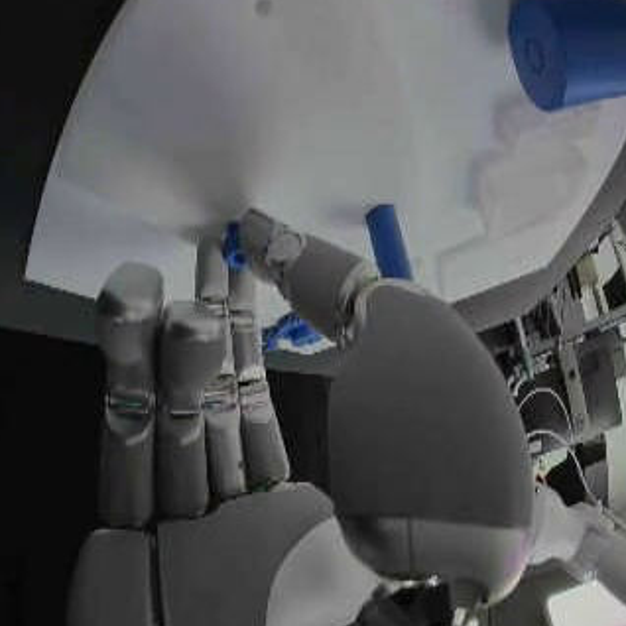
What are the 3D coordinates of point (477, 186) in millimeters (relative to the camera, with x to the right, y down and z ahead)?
(104, -65, 143)

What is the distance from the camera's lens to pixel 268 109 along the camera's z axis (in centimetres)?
8.6

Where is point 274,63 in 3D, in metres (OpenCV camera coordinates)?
(-0.011, -0.066, 0.072)

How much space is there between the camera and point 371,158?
11.9cm

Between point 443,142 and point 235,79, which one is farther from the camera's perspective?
point 443,142

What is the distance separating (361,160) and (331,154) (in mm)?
16

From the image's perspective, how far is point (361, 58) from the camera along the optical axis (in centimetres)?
7.7

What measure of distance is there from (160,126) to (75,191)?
5.3cm

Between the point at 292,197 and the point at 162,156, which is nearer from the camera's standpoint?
the point at 162,156

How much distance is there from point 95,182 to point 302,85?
8.8 cm

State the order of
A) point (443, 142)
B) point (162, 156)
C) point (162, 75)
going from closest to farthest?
1. point (162, 75)
2. point (162, 156)
3. point (443, 142)

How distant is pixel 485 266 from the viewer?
0.246 metres

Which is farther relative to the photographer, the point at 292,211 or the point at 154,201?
the point at 292,211

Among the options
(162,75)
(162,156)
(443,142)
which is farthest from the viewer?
(443,142)

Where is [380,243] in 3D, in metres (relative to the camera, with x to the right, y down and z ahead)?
(0.035, -0.028, 0.130)

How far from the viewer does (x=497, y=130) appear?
4.19 inches

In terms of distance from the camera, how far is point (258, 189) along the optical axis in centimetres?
11.9

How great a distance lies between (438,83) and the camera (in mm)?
87

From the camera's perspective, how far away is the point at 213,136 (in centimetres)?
8.8

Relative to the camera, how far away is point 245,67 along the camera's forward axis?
70 mm

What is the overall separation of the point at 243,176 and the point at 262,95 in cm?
3.4

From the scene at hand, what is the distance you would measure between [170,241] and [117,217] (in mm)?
32

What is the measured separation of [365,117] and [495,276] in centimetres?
27.3
